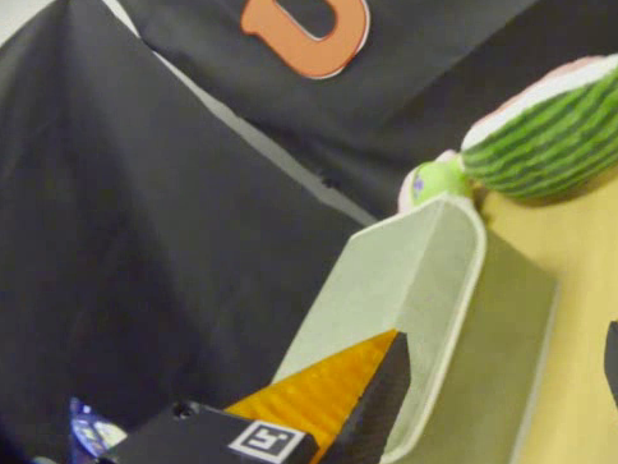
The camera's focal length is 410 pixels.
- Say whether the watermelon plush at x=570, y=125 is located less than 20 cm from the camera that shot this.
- No
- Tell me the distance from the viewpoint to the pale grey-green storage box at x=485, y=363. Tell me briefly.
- 28.4 cm.
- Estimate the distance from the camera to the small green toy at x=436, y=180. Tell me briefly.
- 58.0 cm from the camera.
